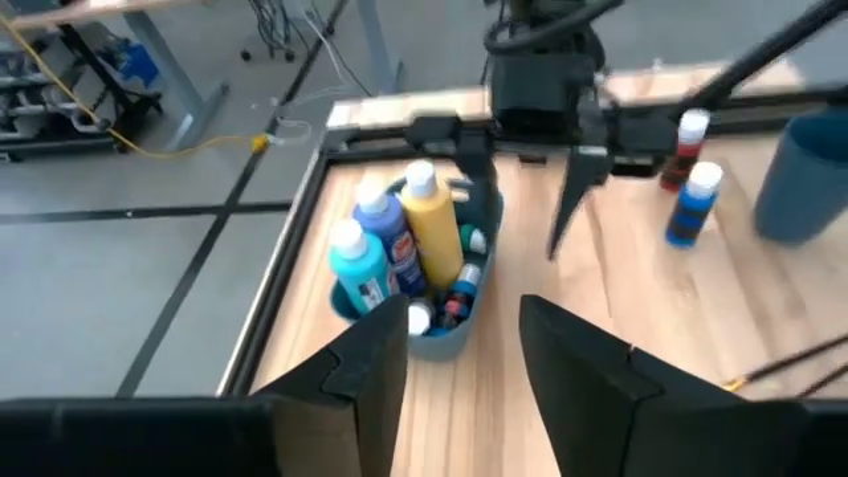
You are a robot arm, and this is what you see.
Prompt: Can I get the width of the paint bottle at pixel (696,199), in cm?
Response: 3.3

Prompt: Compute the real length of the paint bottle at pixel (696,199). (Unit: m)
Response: 0.101

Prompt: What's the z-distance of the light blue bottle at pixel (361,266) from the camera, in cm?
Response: 37.7

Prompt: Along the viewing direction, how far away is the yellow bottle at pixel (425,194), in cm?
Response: 40.9

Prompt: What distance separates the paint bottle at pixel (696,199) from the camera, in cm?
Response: 43.7

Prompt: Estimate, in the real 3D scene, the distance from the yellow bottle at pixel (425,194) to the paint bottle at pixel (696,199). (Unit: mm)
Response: 279

